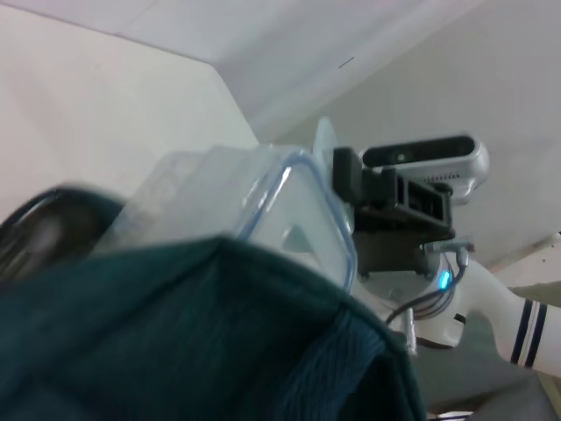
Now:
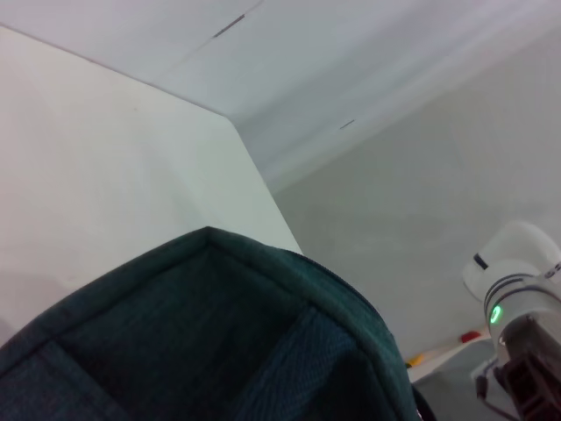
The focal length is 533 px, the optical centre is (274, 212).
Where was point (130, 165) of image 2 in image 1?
[89, 129]
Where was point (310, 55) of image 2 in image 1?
out of view
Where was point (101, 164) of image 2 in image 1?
[54, 131]
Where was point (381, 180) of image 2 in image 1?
[382, 119]
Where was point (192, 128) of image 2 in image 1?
[166, 79]
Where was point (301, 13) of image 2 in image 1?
out of view
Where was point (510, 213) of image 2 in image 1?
[515, 149]
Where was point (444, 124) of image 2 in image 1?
[448, 57]
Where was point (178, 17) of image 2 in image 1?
out of view
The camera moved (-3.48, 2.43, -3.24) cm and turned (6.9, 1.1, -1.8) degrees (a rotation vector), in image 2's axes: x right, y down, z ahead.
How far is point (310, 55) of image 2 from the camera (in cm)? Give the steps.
Same point in image 1: out of view, so can't triangulate
Depth ≈ 80.7 cm
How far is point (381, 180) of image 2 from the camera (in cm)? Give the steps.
Same point in image 1: (382, 119)
Lens distortion: small
With the camera's turn undone = (382, 119) rotated by (-6.9, -1.1, 1.8) degrees = (372, 188)
Shift in x = 372 - 381 = -9 px, too small to triangulate
Depth ≈ 161.4 cm
